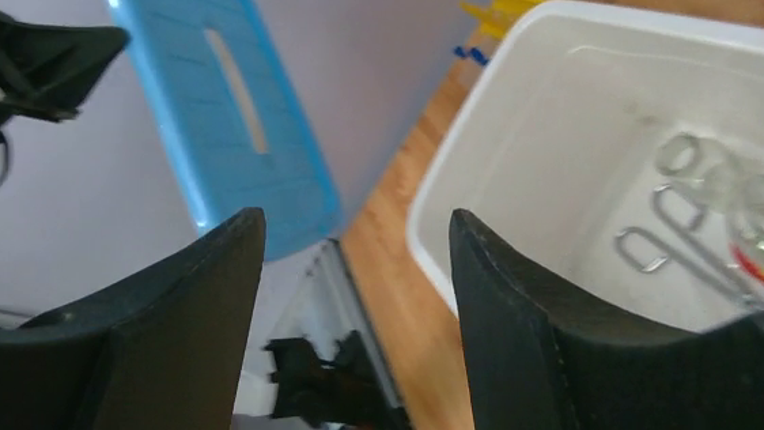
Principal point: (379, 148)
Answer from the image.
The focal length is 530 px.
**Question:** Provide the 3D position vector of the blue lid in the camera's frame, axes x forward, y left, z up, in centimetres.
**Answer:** (44.6, 11.7, 0.3)

